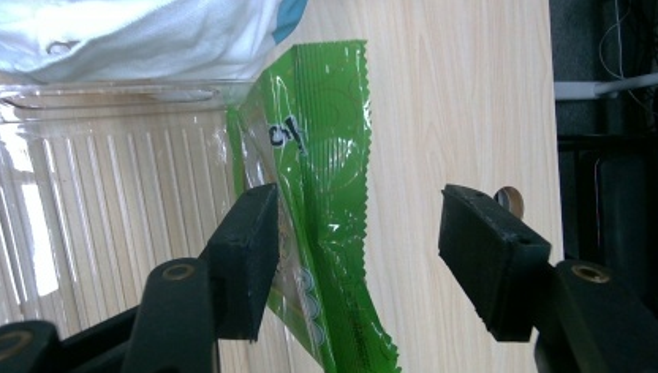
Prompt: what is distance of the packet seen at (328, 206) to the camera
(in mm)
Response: 86

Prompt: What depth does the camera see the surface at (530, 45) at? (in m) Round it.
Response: 0.34

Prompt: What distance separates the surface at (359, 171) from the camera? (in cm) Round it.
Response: 9

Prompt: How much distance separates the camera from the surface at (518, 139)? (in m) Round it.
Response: 0.34

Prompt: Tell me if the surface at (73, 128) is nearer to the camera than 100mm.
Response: nope

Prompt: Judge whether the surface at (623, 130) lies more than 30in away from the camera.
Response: yep

